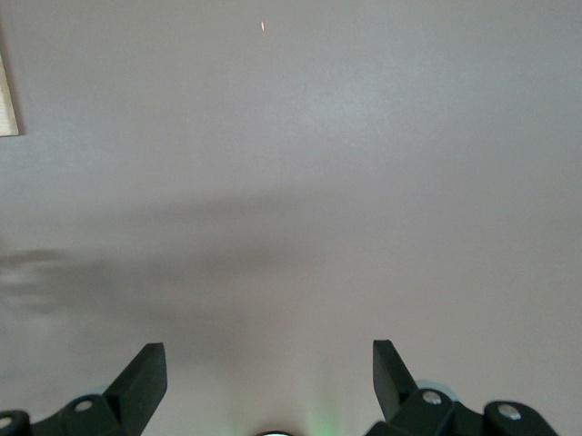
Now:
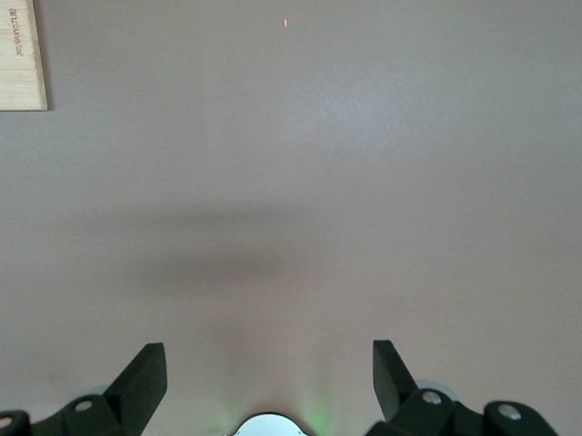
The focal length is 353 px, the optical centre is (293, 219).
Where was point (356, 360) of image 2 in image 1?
[360, 373]
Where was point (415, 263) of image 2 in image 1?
[416, 271]
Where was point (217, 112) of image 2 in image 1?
[197, 125]
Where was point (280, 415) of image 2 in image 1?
[285, 434]
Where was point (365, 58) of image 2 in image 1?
[350, 58]
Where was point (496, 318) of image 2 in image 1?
[504, 322]
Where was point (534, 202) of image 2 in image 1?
[539, 199]
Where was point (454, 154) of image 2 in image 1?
[451, 155]
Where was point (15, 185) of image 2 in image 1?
out of view
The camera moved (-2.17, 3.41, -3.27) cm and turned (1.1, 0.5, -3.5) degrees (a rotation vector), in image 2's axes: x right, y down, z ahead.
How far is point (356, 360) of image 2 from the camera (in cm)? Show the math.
Same point in image 1: (360, 373)
Lens distortion: small
With the camera's turn undone = (360, 373) rotated by (-1.1, -0.5, 3.5) degrees = (348, 385)
Disparity in y = 385 - 360 = 25 px
Pixels from centre = 385 - 219 = 166 px
Depth = (focal length * move down - pixels from centre * move ahead) / disparity = (353 * 3.41 - 166 * (-3.27)) / 25 = (1203.73 - (-542.82)) / 25 = 1746.55 / 25 = 69.9 cm
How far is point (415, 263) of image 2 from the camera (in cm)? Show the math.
Same point in image 1: (416, 271)
Lens distortion: small
With the camera's turn undone = (416, 271) rotated by (-1.1, -0.5, 3.5) degrees = (409, 285)
Disparity in y = 285 - 263 = 22 px
Pixels from centre = 285 - 219 = 66 px
Depth = (focal length * move down - pixels from centre * move ahead) / disparity = (353 * 3.41 - 66 * (-3.27)) / 22 = (1203.73 - (-215.82)) / 22 = 1419.55 / 22 = 64.5 cm
